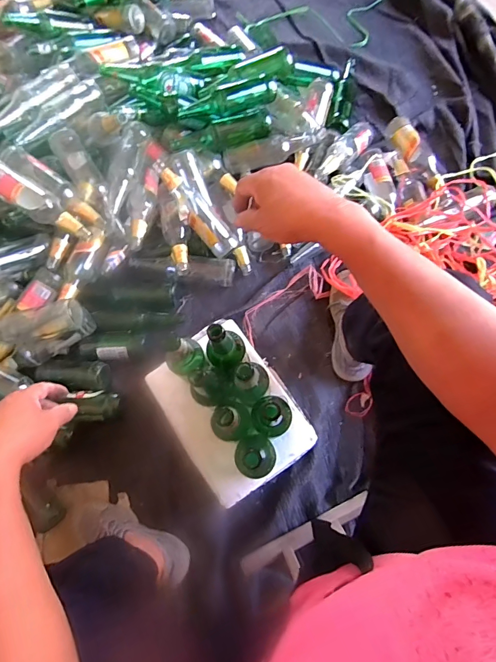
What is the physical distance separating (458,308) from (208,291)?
0.730 metres

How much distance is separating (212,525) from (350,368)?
0.463m

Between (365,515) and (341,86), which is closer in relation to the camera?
(365,515)

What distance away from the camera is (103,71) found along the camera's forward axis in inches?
36.29

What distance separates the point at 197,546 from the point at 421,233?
2.833ft

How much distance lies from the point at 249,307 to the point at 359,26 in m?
0.981

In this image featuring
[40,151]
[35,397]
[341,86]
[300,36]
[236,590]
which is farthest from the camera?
[300,36]

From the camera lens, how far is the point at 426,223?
90.9cm

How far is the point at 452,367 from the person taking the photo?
35.1 cm

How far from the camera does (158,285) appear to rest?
97.4 centimetres

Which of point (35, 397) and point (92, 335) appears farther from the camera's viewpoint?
point (92, 335)

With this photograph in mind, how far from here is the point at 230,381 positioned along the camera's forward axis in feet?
2.128

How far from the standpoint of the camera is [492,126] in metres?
1.038

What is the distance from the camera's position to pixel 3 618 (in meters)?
0.324

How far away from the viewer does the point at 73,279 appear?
0.904 meters

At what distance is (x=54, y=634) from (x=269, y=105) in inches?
43.72

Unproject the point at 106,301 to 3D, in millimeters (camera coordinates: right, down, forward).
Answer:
(-358, -74, 974)

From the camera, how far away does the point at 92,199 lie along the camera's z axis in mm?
912

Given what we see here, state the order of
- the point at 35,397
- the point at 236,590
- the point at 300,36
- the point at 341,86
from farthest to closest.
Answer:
1. the point at 300,36
2. the point at 341,86
3. the point at 236,590
4. the point at 35,397

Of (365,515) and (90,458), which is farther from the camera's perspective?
(90,458)

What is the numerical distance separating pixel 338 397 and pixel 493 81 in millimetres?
994

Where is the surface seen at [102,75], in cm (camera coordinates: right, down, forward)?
(-35.3, -62.1, 93.7)

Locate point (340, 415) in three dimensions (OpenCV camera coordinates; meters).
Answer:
(0.212, 0.193, 0.878)
